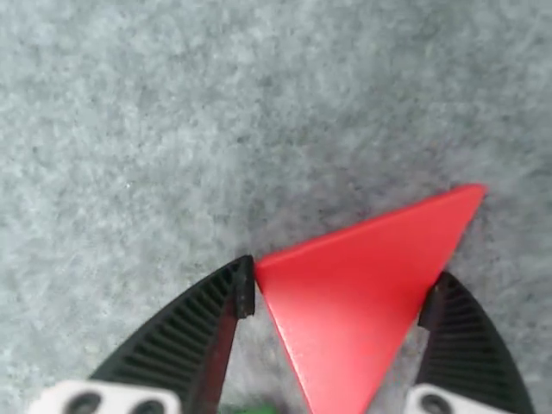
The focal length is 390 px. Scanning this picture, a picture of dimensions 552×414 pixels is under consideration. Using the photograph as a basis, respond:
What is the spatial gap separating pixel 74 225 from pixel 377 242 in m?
0.092

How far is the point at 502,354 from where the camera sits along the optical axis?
0.085 metres

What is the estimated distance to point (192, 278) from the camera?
120mm

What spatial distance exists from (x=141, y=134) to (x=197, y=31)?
3.3 cm

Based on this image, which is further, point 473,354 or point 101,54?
point 101,54

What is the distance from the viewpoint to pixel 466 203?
0.343 feet

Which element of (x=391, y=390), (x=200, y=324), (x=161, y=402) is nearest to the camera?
(x=161, y=402)

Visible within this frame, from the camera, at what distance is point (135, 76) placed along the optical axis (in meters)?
0.111

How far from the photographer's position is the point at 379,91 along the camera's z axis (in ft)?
0.344

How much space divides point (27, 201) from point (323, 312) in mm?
98

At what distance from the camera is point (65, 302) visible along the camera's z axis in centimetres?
12.7

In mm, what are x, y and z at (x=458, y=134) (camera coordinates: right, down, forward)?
(47, -19, 105)

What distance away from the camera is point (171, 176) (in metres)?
0.115

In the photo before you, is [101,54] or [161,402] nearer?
[161,402]

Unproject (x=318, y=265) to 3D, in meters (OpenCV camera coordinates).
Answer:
(0.010, 0.016, 0.109)

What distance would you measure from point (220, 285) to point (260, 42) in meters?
0.067

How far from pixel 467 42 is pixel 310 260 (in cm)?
7.0

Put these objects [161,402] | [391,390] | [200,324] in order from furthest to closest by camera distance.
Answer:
[391,390] > [200,324] > [161,402]

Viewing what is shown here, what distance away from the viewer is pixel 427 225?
104 millimetres

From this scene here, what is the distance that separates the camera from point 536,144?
103mm

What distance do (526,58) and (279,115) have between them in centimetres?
6.5

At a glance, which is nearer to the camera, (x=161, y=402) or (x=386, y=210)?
(x=161, y=402)

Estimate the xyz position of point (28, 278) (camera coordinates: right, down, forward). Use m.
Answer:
(-0.083, 0.023, 0.127)
